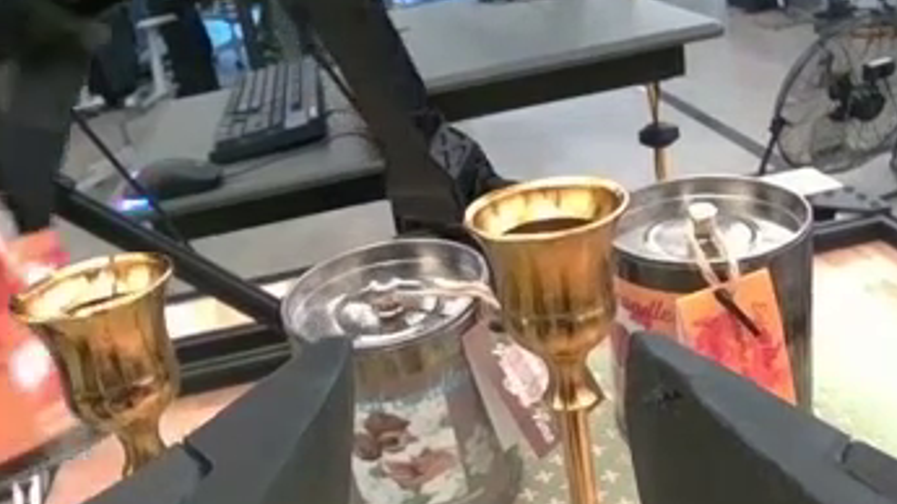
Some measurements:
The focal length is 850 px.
[INFO] the gold holder at pixel x=542, y=294 sideways distance from gripper: 0.014 m to the right
[INFO] gripper advance to level with the gold holder at pixel x=542, y=294: 0.056 m
